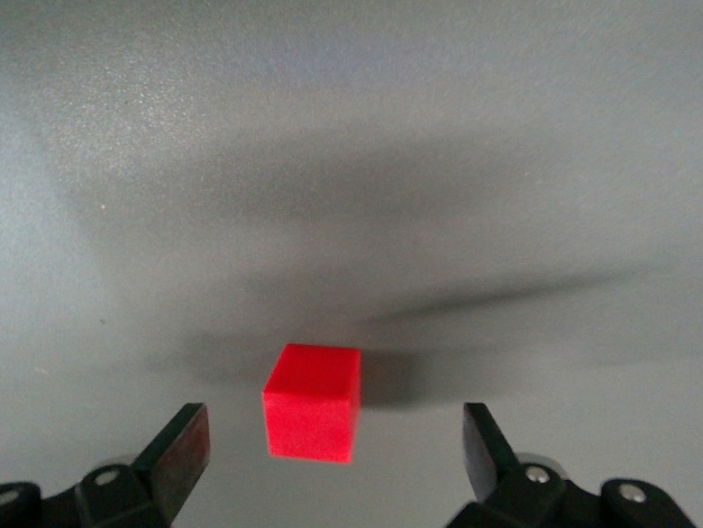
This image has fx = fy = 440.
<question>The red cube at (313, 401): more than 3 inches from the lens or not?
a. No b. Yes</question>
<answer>b.</answer>
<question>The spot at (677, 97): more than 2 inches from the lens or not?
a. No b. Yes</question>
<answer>b.</answer>
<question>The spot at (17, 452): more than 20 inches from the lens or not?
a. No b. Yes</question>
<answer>a.</answer>
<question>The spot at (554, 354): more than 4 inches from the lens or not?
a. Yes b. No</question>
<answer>a.</answer>
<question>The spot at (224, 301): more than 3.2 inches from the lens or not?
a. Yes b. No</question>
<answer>a.</answer>
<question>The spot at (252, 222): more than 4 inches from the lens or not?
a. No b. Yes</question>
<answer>b.</answer>
